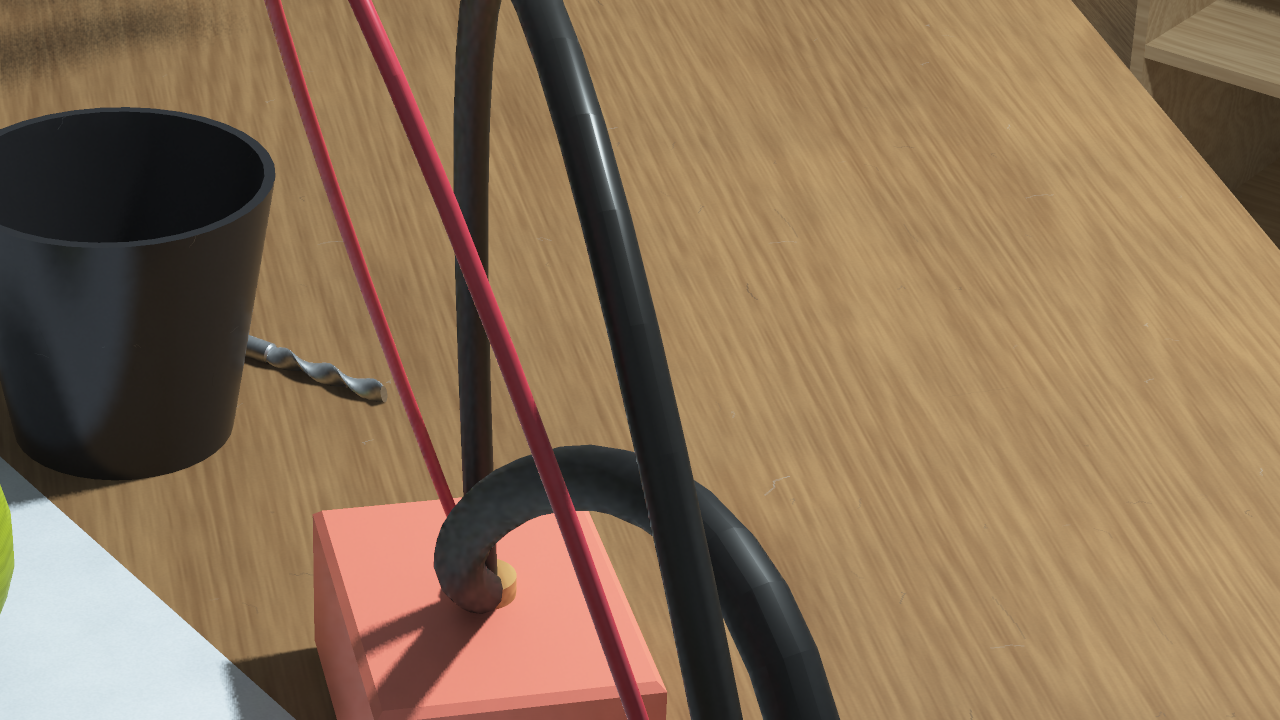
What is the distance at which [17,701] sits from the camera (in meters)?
0.821

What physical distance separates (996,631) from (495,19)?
30.4 centimetres

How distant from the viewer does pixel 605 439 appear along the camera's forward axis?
0.943 metres

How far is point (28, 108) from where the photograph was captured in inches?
44.18

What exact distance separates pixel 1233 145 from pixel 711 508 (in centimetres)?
171.4

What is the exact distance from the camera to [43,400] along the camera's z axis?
90.2cm

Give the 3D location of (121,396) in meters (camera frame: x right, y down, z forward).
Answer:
(-0.139, 0.010, 0.896)

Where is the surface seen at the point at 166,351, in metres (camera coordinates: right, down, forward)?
(-0.126, -0.002, 0.892)

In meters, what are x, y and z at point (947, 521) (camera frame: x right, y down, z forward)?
(0.084, 0.044, 0.910)

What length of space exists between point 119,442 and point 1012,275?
0.293 m

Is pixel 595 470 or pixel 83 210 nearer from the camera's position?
pixel 595 470

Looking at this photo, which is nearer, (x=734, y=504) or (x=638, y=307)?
(x=638, y=307)

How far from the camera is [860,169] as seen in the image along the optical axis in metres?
1.103

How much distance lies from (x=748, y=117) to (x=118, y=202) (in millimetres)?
267

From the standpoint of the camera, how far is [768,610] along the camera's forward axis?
500mm

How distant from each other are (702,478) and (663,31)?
1.020 ft

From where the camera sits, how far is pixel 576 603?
793 millimetres

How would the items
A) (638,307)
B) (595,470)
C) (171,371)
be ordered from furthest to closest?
1. (171,371)
2. (595,470)
3. (638,307)

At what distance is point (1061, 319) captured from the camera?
101.6cm

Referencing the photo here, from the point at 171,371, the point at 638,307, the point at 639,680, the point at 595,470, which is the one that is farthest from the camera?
the point at 171,371

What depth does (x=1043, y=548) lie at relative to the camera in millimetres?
900

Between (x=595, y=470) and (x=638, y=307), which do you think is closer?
(x=638, y=307)

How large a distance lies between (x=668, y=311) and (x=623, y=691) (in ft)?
1.733
